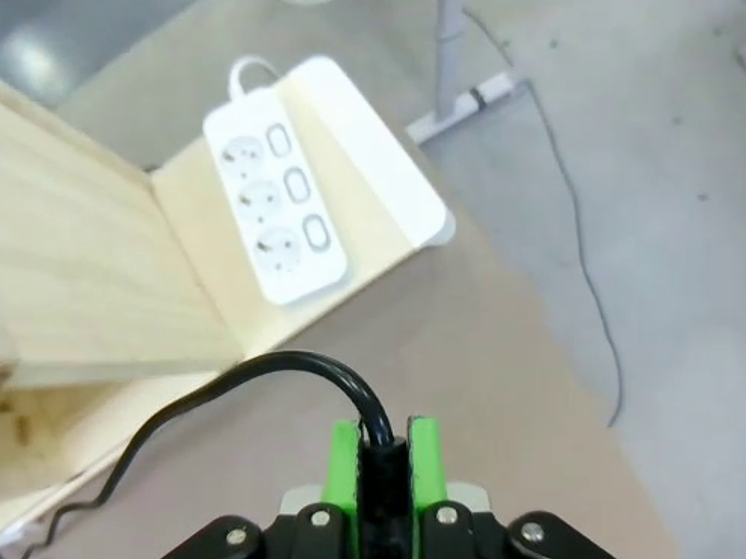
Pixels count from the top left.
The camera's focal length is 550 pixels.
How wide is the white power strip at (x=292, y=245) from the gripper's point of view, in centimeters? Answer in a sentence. The estimated width of the white power strip at (x=292, y=245) is 7.0 centimeters.
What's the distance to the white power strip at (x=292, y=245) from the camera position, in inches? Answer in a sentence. Measured from the camera, the white power strip at (x=292, y=245) is 16.1 inches away.
